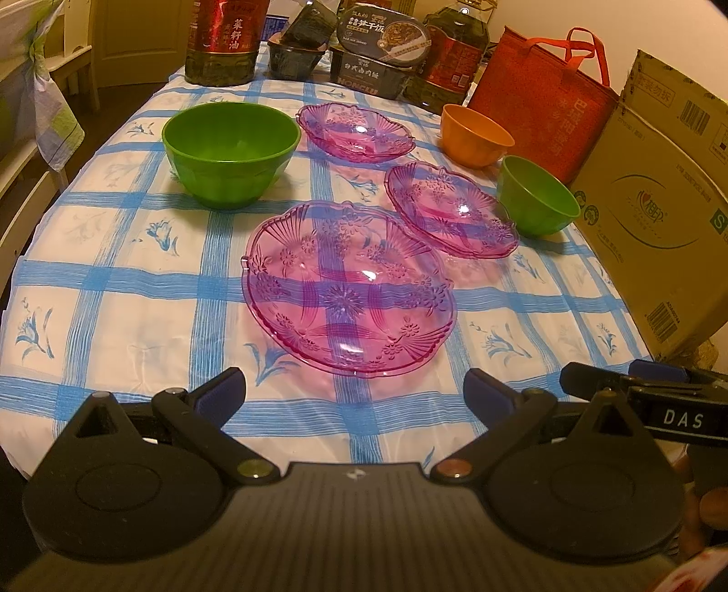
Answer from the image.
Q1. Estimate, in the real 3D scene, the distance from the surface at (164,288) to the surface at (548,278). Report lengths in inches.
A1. 18.2

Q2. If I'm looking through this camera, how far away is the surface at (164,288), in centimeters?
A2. 25.8

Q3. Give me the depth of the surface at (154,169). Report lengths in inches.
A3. 13.7

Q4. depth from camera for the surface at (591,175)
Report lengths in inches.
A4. 20.9

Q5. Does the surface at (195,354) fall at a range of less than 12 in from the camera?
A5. yep

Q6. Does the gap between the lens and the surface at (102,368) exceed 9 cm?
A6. yep

